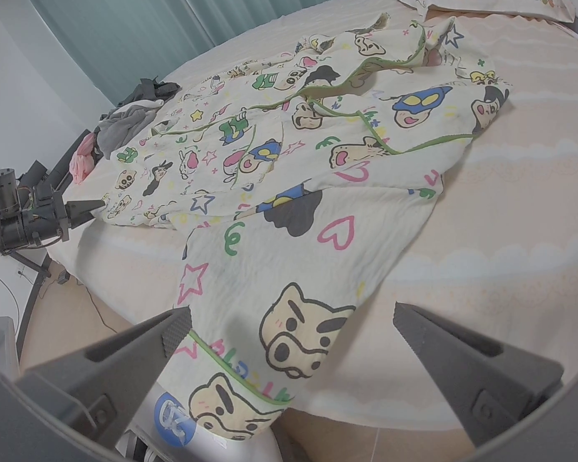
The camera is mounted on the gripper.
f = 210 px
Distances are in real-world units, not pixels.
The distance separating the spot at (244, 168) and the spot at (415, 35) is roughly 0.23 m.
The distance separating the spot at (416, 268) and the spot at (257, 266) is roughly 0.09 m.
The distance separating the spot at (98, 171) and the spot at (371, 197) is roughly 0.81 m.
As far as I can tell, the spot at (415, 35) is 0.15 m from the camera.
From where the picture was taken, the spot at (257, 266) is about 0.12 m away.
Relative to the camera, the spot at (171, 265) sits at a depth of 0.18 m.
